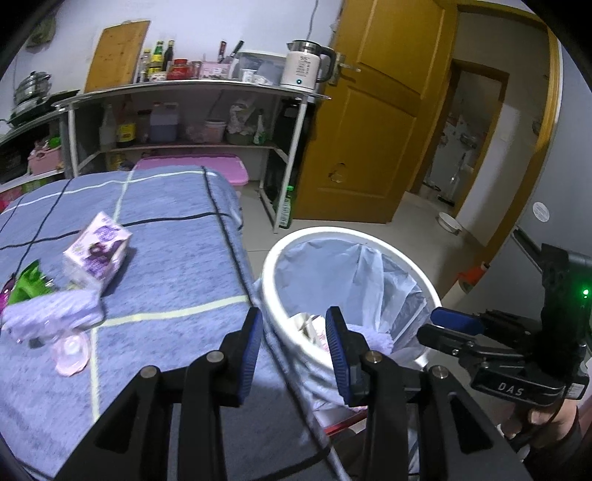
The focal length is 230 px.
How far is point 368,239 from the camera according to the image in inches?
13.90

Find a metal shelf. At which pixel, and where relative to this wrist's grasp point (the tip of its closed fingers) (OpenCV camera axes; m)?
(192, 85), offset (-0.381, -0.681, 0.499)

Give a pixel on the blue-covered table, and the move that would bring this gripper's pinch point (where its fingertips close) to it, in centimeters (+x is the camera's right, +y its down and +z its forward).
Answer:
[166, 259], offset (-13.8, -3.0, 9.2)

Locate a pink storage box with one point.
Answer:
(223,166)

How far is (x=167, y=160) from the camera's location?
92.6cm

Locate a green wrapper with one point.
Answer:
(26,285)

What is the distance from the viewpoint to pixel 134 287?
18.5cm

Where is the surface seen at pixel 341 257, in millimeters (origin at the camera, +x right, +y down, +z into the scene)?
(79, 5, 363)

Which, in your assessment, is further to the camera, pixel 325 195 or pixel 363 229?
pixel 363 229

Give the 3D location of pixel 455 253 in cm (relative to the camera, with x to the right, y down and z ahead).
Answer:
(139.1, -1.0, 158.8)

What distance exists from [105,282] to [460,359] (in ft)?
0.995

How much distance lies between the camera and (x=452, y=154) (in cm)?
239.2

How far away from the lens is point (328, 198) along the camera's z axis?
4.273ft

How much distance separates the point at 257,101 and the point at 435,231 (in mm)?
1811

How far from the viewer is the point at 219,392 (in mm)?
63

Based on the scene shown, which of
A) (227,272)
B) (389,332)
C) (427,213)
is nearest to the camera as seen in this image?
(227,272)

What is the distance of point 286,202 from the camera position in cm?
114.2

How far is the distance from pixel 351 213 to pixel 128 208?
1.334 metres

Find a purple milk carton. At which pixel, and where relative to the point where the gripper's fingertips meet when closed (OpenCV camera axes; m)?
[98,252], offset (-0.185, -0.037, 0.028)

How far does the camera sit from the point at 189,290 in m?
0.202

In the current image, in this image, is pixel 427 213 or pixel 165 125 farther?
pixel 427 213

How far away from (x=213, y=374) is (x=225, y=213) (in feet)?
0.947

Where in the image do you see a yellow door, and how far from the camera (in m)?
(370, 129), 1.072 m
